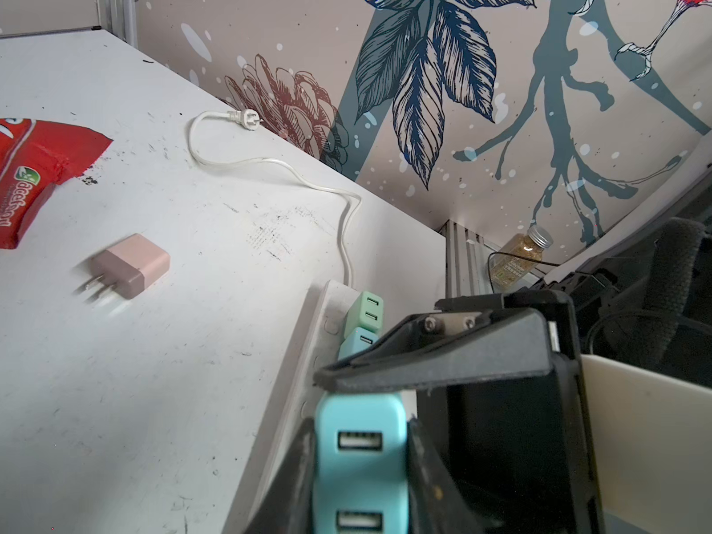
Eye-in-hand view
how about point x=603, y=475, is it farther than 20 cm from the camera No
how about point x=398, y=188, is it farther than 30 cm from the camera Yes
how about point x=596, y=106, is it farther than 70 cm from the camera No
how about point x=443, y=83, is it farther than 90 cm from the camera No
